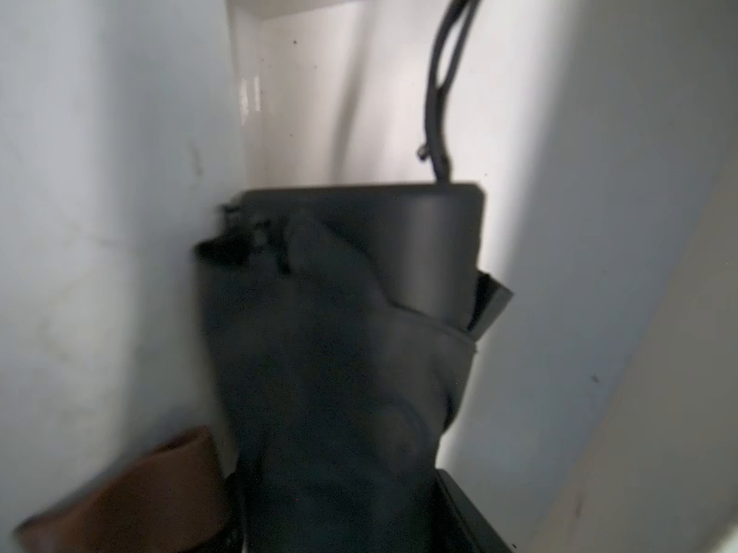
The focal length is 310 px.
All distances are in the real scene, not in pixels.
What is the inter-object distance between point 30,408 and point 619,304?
0.516 feet

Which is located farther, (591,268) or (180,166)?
(591,268)

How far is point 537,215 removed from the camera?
115 mm

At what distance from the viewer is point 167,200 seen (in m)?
0.06

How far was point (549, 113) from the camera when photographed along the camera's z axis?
0.343 ft

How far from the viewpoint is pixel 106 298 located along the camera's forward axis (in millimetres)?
51

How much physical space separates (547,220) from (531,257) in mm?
13

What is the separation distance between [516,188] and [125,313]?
119 mm

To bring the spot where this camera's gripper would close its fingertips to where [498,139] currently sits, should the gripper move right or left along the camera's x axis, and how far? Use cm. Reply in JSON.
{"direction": "right", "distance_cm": 5.2}

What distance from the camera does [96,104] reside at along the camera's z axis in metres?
0.05

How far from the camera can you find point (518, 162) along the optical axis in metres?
0.11

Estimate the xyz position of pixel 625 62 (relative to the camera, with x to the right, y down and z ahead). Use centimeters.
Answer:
(6.9, -5.4, 9.5)

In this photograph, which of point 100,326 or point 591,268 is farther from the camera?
point 591,268

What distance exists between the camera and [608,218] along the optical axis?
4.25 inches

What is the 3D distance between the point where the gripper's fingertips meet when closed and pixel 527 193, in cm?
10.5

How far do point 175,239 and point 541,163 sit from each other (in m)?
0.11

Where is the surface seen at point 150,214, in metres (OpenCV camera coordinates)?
(-0.042, -0.011, 0.055)

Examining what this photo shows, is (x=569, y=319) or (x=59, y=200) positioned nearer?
(x=59, y=200)

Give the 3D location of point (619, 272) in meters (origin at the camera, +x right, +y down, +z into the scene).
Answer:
(0.082, -0.001, 0.111)

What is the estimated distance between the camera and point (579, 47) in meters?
0.10

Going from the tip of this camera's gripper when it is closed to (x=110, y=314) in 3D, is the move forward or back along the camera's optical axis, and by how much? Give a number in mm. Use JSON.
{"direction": "back", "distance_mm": 40}

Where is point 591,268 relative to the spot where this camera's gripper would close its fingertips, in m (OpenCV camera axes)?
(0.084, -0.057, 0.022)

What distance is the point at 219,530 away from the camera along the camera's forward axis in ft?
0.21

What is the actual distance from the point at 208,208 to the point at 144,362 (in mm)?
33
